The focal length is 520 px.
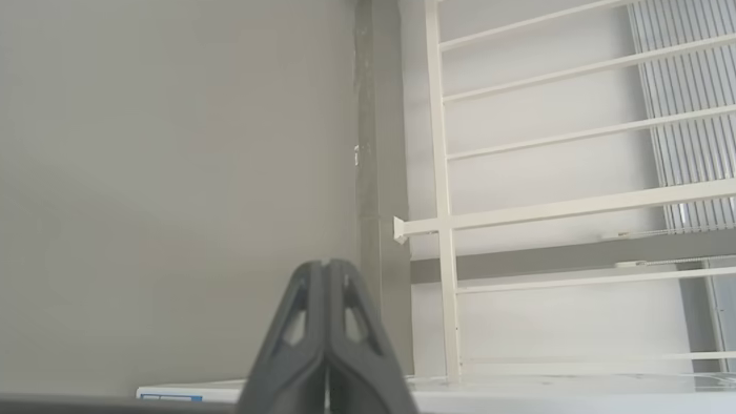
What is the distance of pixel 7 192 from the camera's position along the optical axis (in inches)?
20.88

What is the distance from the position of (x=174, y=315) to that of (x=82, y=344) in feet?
0.486

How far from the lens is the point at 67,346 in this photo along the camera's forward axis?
57.3cm

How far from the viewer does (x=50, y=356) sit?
1.815 feet

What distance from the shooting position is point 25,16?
1.869 feet

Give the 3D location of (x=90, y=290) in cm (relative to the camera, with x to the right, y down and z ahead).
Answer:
(-33.6, 10.3, 60.9)

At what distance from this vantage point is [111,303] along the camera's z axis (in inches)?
24.96

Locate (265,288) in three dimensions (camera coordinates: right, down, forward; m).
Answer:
(-0.185, 0.148, 0.926)

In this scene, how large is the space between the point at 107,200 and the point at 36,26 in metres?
0.228

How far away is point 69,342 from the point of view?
0.576 metres

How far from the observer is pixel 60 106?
60.1cm

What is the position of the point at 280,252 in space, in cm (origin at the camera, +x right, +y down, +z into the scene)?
(-16.9, 9.0, 98.9)

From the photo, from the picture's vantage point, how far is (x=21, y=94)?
0.556 m

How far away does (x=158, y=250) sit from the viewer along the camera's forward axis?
28.16 inches

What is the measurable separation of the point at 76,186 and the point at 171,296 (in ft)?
0.688
